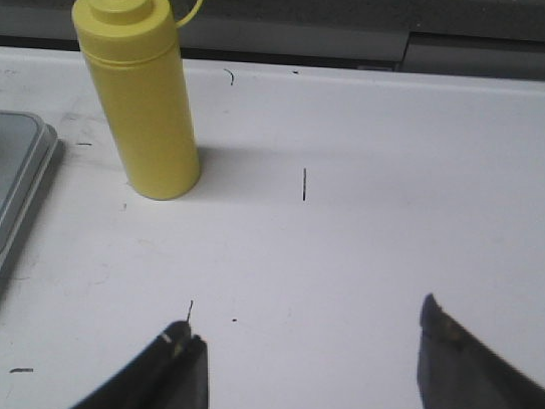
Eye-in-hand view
* **finger alignment to the bottle @ 125,26:** 4 inches left; 3 inches up.
* **approach-axis distance from the jaw tips to the scale @ 18,144:** 12 inches.
* **forward gripper travel left to the bottle @ 125,26:** 9 inches.
* **TCP lateral offset to the scale @ 18,144:** 9 inches left.
